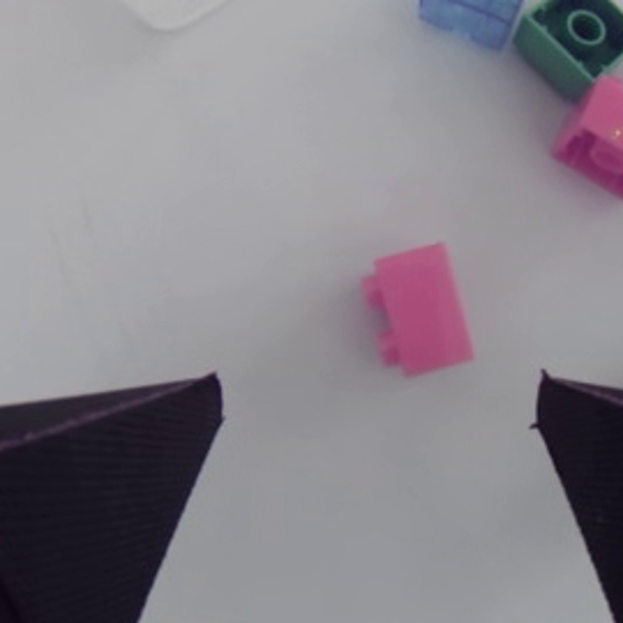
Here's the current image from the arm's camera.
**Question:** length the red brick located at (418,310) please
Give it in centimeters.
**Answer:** Roughly 3.1 cm

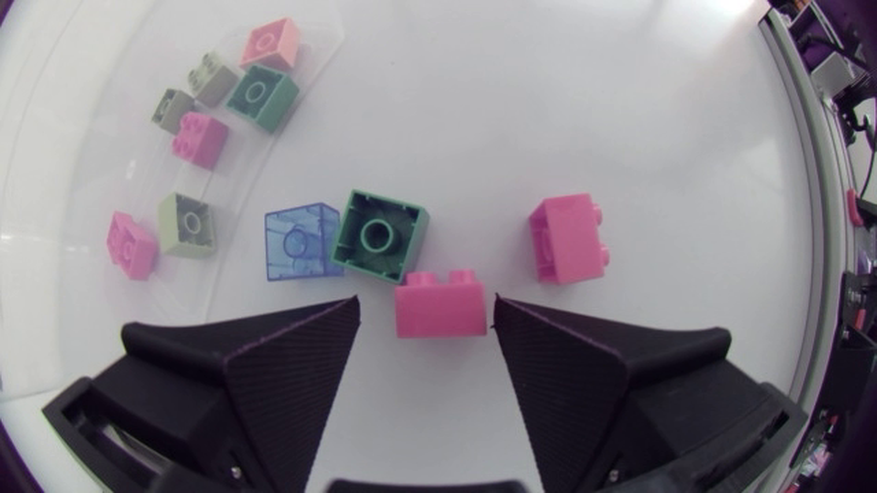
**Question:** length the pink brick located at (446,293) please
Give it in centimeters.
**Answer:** Roughly 3.1 cm

